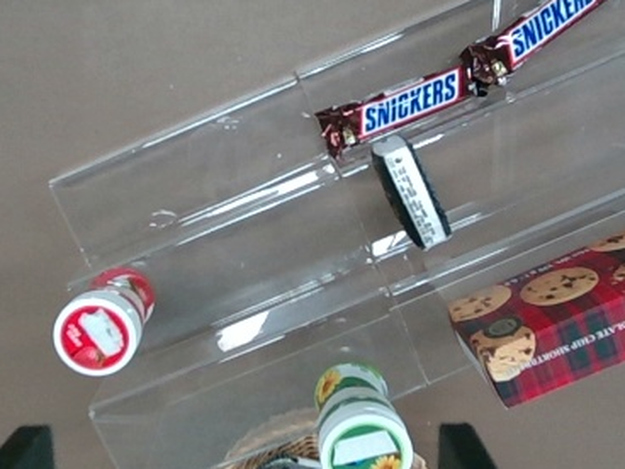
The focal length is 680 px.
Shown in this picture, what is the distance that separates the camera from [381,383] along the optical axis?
38.6cm

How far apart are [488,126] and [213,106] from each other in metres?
0.23

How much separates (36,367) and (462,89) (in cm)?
43.3

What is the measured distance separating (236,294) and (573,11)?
13.85 inches

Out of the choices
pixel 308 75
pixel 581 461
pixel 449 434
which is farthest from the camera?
pixel 581 461

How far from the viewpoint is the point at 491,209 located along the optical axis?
59.0cm

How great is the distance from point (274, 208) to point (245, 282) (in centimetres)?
7.2

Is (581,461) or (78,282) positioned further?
(581,461)

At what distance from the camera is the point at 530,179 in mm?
587

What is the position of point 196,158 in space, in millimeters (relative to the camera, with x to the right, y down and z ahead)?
(-98, -64, 565)

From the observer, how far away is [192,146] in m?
0.56

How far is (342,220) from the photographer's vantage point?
0.58 m

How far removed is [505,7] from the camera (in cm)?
55.5

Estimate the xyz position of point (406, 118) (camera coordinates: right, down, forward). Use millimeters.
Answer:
(70, -87, 498)

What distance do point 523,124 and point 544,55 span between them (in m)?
0.06

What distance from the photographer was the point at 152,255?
1.899 ft

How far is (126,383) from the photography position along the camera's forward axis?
1.827 feet

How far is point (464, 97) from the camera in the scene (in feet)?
1.64

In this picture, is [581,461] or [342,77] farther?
[581,461]

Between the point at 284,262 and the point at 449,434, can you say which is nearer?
the point at 449,434

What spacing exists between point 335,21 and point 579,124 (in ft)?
0.74

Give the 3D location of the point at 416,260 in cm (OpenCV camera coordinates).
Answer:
(8.9, 2.2, 57.9)

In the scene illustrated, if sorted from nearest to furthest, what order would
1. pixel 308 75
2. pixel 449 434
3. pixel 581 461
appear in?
pixel 449 434
pixel 308 75
pixel 581 461
